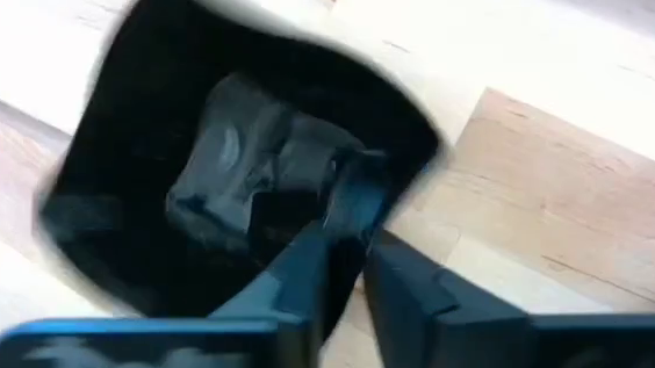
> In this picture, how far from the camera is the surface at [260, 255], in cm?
13 centimeters
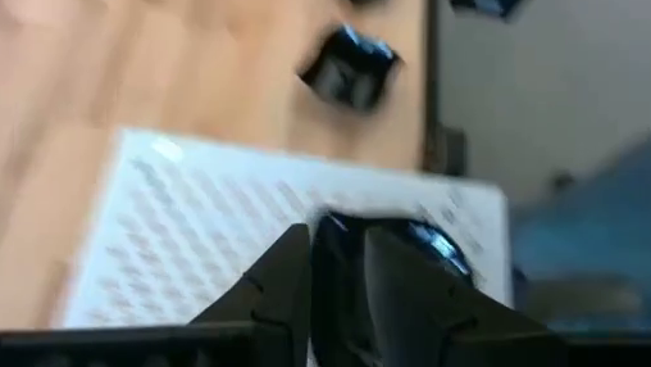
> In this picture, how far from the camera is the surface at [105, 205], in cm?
22 centimeters
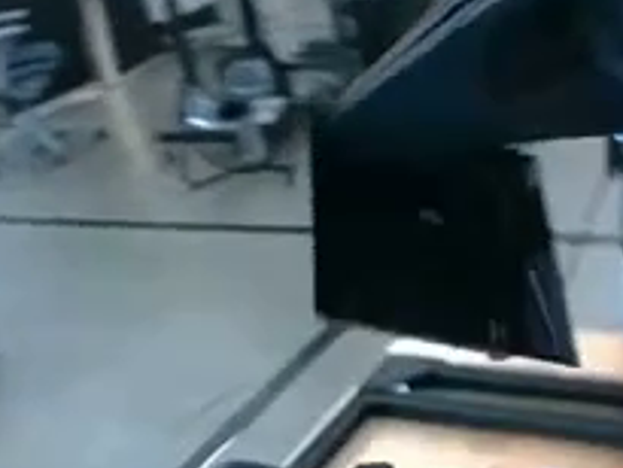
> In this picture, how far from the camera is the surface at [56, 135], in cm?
568 centimeters
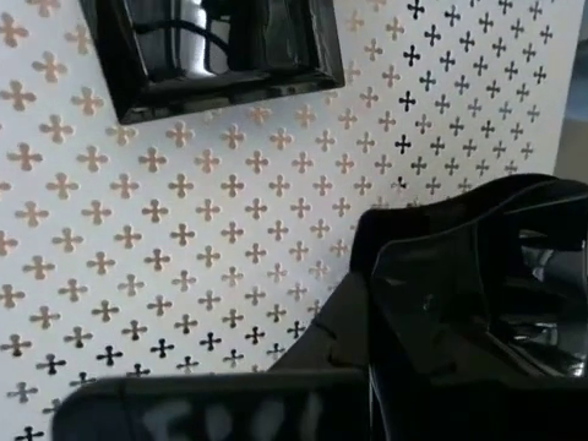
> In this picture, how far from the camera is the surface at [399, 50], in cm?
14 centimeters
